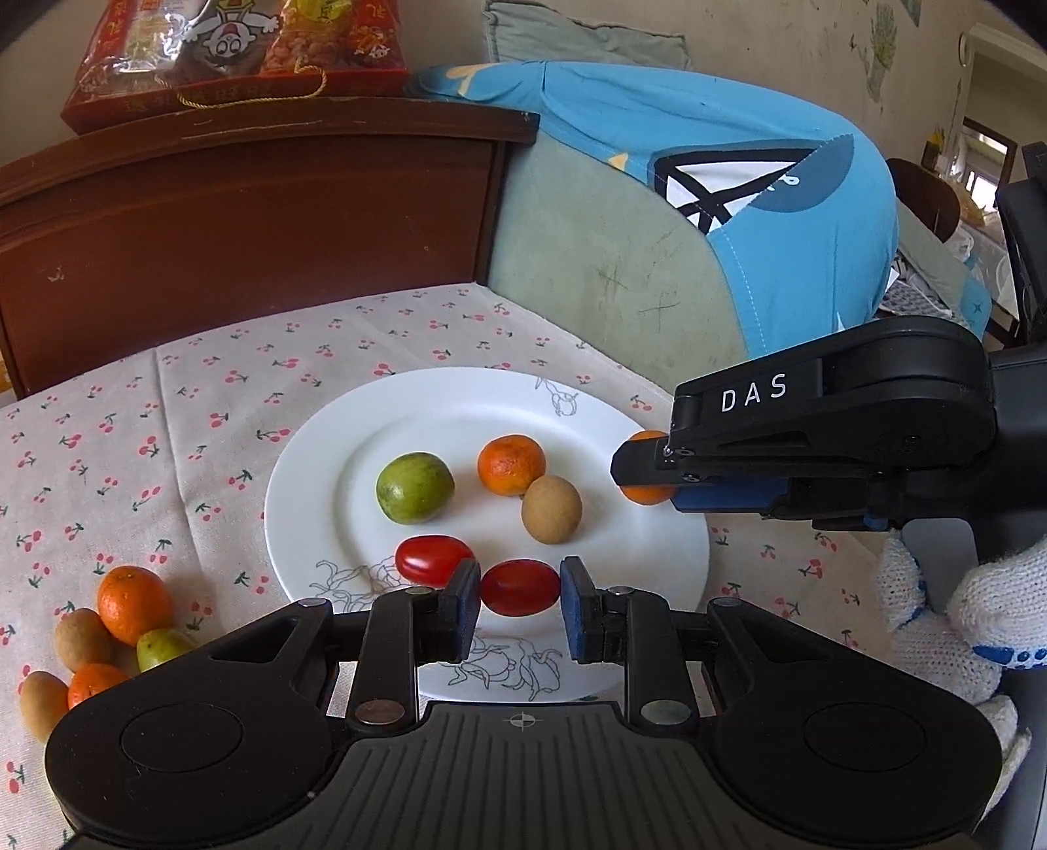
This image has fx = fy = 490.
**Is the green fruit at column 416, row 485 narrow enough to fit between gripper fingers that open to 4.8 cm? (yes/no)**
yes

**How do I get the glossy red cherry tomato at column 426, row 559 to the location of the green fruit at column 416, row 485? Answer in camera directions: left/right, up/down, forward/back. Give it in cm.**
1 to the left / 3 up / 2 forward

